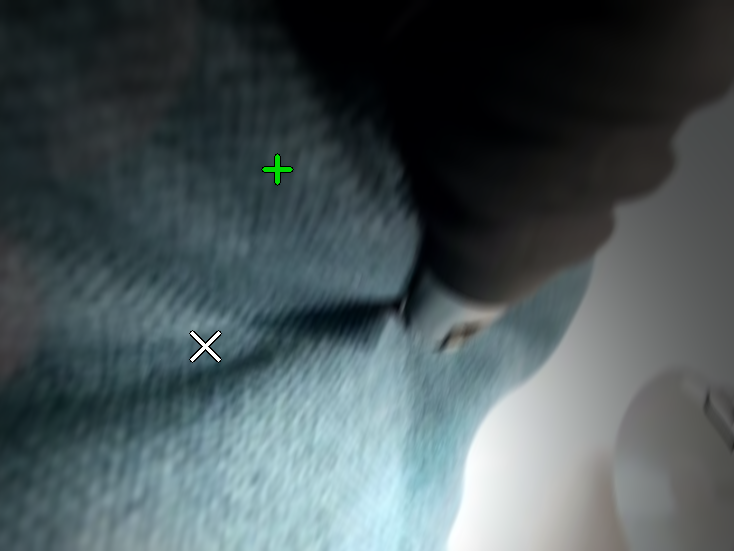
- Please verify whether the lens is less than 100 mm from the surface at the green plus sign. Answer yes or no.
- Yes
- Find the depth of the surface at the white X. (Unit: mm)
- 71 mm
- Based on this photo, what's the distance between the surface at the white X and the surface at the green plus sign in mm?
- 38 mm
